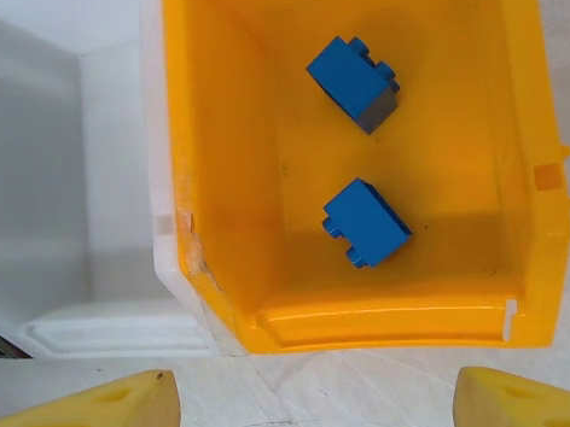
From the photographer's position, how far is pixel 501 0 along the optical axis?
5.25 inches

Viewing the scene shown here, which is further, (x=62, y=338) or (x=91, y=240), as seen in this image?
(x=91, y=240)

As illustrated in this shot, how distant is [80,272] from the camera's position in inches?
10.20

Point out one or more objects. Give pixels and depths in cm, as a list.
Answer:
- white container [35, 165]: 23.9 cm
- orange container [530, 141]: 12.8 cm

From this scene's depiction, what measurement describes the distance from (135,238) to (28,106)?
0.084 meters

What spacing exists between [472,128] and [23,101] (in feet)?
0.697

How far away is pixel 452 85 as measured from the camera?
0.206m

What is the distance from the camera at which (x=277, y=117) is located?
0.234 metres

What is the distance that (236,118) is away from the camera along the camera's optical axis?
7.65 inches

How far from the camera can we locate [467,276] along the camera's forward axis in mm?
190

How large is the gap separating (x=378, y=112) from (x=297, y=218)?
0.063 metres

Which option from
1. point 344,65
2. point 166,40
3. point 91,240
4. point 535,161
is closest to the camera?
point 535,161

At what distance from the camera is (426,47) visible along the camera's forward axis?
21.1cm

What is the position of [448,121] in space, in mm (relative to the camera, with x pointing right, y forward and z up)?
(72, 206, 41)

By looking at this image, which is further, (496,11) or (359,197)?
(359,197)

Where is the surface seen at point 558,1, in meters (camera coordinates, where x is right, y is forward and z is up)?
(0.116, 0.195, 0.090)

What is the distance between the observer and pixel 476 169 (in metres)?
0.201

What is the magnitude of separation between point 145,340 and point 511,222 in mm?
164
